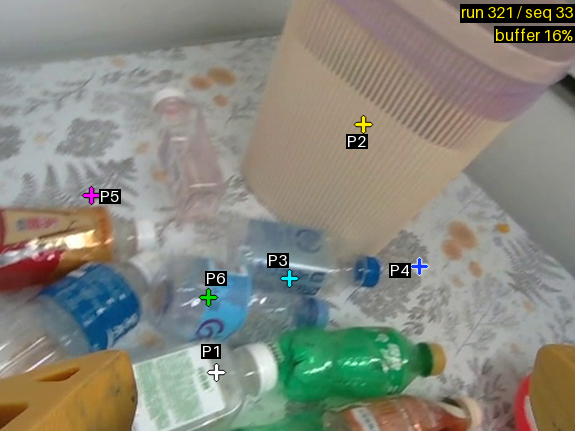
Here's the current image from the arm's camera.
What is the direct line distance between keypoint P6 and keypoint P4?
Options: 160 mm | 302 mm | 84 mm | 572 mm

302 mm

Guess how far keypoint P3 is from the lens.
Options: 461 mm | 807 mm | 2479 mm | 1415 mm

461 mm

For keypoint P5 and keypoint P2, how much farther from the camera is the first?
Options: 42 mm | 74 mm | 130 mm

74 mm

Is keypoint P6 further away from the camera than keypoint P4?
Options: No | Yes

No

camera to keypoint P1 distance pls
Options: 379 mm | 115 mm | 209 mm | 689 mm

379 mm

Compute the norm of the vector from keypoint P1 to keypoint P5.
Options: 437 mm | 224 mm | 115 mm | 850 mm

224 mm

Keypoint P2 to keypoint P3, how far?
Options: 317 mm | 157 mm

157 mm

